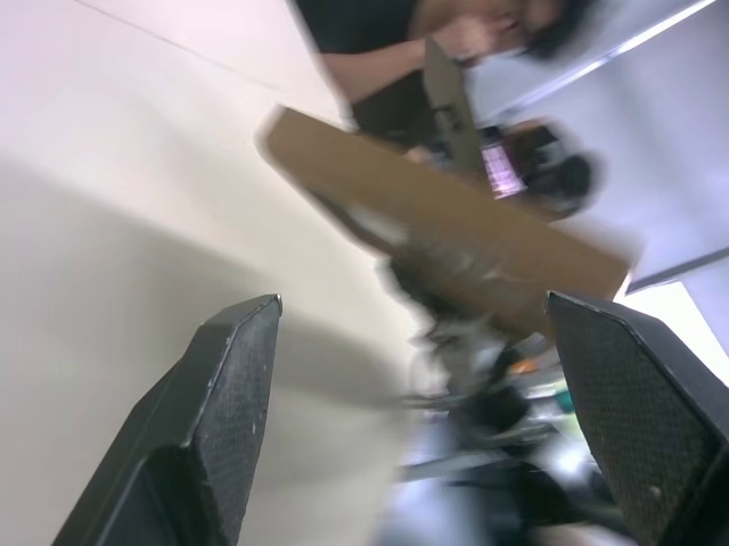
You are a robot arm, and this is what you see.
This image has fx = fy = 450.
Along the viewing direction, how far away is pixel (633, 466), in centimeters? 7 centimeters, roughly.
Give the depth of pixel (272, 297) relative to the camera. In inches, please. It's about 4 inches away.
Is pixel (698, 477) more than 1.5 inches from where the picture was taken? yes
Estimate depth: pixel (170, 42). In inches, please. The camera is 11 inches from pixel (170, 42).
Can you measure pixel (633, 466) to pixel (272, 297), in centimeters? About 7 centimeters, straight-line.
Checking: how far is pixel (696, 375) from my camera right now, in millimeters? Pixel (696, 375) sits about 62 millimeters away.
